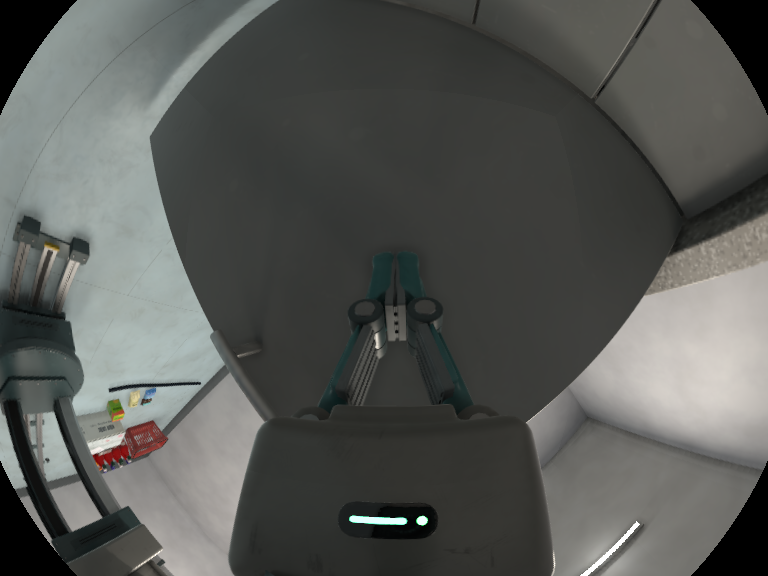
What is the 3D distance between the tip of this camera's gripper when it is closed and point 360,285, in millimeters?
48

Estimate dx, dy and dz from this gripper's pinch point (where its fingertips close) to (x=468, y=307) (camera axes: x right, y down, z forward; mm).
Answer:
(49, 15, 24)

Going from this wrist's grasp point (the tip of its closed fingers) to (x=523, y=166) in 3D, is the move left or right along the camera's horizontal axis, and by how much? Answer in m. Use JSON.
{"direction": "right", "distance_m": 0.094}

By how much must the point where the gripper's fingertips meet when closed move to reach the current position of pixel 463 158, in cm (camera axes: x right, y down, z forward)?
(5.1, -9.1, 2.5)

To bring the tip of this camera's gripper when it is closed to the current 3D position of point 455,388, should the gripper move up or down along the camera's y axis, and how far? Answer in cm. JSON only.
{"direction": "down", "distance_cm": 3.5}

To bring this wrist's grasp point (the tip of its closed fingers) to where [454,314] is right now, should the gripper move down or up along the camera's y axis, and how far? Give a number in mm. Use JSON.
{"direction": "down", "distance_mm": 20}

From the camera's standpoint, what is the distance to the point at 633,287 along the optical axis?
12.7 cm

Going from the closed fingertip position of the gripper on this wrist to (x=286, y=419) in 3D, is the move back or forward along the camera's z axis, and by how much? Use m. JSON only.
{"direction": "back", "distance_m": 0.081}

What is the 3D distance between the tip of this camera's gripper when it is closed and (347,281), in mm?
55

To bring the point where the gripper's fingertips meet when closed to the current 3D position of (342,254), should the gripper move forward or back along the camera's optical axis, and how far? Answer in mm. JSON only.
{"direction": "forward", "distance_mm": 45}

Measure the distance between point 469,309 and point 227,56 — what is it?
0.529m

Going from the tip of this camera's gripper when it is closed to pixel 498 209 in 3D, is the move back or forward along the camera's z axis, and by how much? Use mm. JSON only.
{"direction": "forward", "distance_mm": 19}

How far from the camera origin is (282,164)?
0.197 metres

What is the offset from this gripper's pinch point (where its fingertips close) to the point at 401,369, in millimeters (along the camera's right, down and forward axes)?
(6, 59, 34)

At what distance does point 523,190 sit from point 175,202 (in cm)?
38.6

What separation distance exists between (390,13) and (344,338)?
0.368 metres

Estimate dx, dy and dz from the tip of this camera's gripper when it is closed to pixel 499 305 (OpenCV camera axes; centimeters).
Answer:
(6.9, 1.4, 1.9)

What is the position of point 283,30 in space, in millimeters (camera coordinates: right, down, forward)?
(-149, -381, 214)

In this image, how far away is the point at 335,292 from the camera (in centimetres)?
18.2

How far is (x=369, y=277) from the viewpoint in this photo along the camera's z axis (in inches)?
6.94
